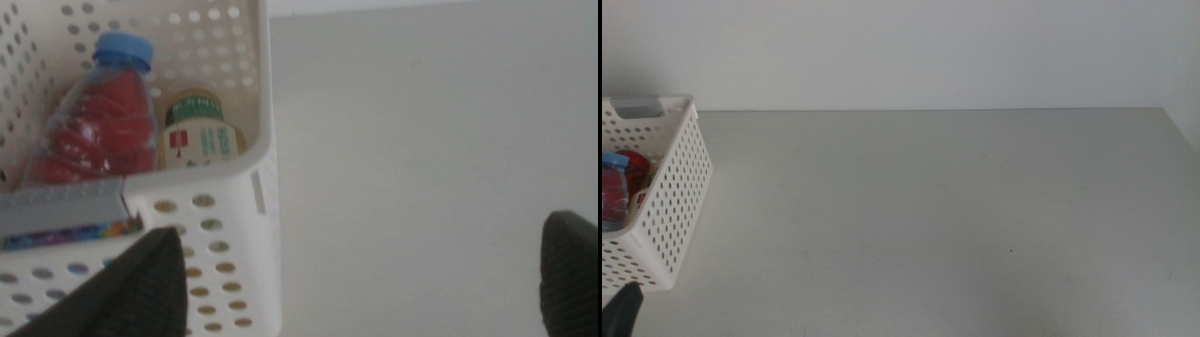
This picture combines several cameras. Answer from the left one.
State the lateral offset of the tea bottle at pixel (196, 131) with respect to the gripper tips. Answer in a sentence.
Taken left-right from the claw, the tea bottle at pixel (196, 131) is located 10.2 cm left.

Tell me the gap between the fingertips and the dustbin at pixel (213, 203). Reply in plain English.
Distance from the fingertips to the dustbin at pixel (213, 203): 13.5 cm.

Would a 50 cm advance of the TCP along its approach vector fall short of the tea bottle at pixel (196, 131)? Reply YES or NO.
NO

